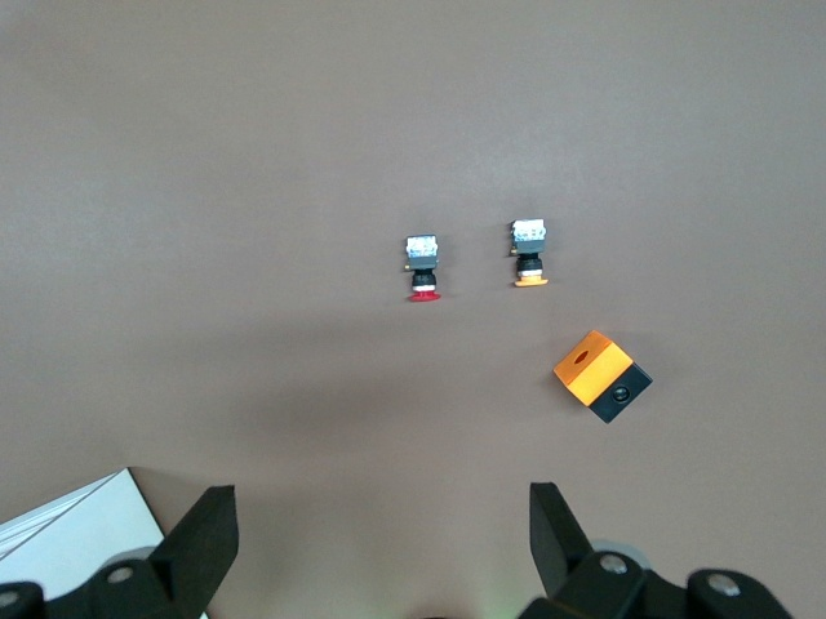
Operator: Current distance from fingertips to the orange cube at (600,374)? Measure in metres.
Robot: 0.441 metres
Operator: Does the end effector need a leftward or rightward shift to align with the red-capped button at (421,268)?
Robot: right
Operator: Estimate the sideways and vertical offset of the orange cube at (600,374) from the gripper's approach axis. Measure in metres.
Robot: 0.218 metres right, 0.054 metres down
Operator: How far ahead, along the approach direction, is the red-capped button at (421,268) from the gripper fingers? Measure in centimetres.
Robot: 44.0 centimetres
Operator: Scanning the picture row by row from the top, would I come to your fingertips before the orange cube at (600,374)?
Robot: no
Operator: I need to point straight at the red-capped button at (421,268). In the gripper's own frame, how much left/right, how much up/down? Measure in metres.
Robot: 0.022 metres right, 0.060 metres up
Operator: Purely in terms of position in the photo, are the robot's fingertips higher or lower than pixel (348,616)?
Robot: higher
